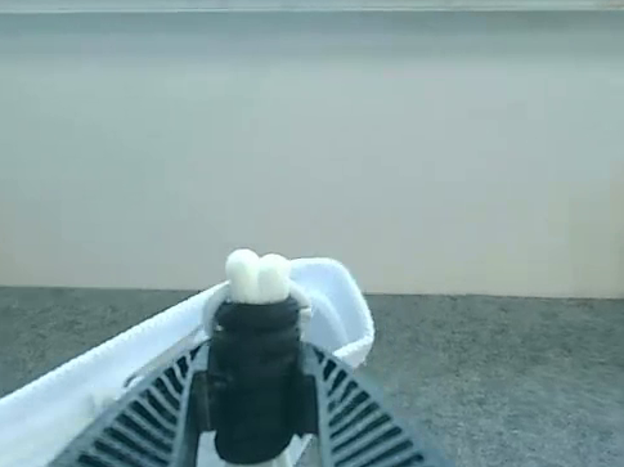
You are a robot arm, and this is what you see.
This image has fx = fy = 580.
(1) is the spot at (197, 344) closer than 200 mm to the camera
Answer yes or no.
Solution: Yes.
(2) From the viewpoint of this shot, is the white bead near (251, 274) under 60 mm away? Answer yes or no.
Solution: No.
(3) From the camera, how far is the spot at (266, 367), in millimetres? Roughly is fine. Tell me briefly.
Solution: 111 mm.
